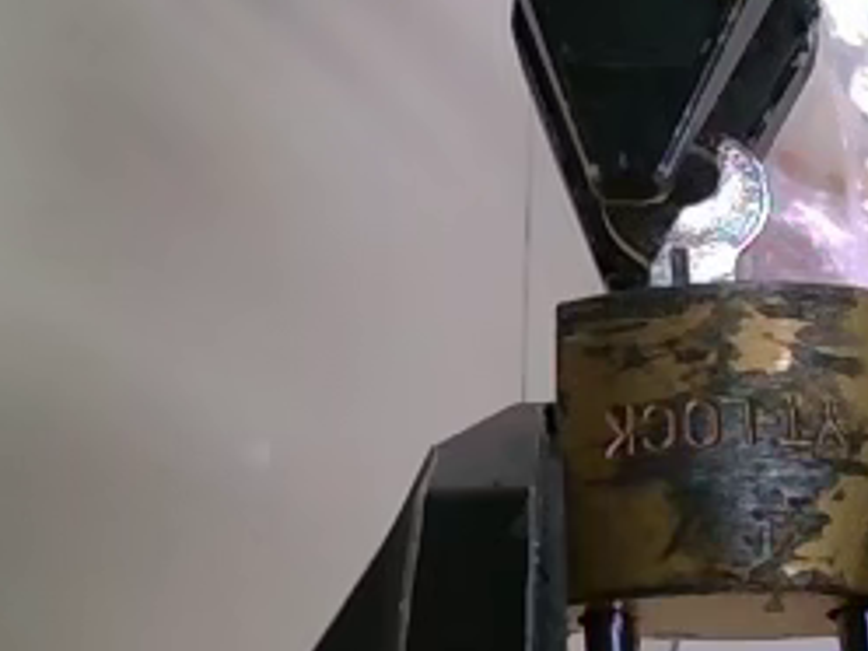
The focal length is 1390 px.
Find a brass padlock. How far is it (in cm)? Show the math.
Position in the image: (722, 411)
Endpoints: (728, 285), (728, 638)
Size in pixels = 638 - 285 = 353 px
Actual size ≈ 2.5 cm
Depth = focal length * actual size / size in pixels = 1390 * 2.5 / 353 = 9.8 cm
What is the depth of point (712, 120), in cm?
11.0
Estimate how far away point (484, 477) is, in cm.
8.6
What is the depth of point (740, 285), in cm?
9.6
